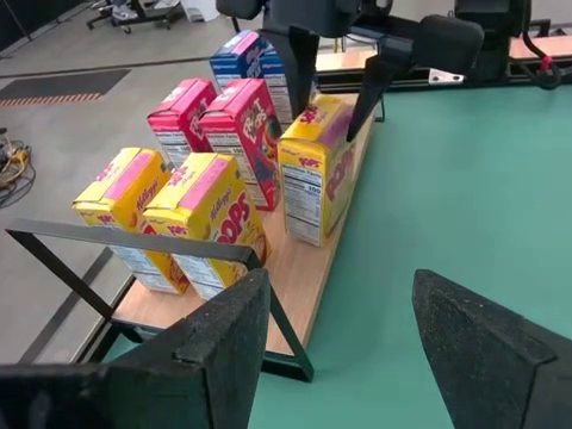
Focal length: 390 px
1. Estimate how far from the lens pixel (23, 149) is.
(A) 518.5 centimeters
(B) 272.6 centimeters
B
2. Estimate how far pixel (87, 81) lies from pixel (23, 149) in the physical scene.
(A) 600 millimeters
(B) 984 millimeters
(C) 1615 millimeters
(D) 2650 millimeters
B
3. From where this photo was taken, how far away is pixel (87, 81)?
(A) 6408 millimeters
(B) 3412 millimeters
B
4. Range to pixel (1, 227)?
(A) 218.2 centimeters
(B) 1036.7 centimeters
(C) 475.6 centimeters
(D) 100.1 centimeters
A
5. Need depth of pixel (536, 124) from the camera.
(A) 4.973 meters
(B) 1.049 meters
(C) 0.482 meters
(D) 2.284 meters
C
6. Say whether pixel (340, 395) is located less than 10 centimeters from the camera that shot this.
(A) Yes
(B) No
B
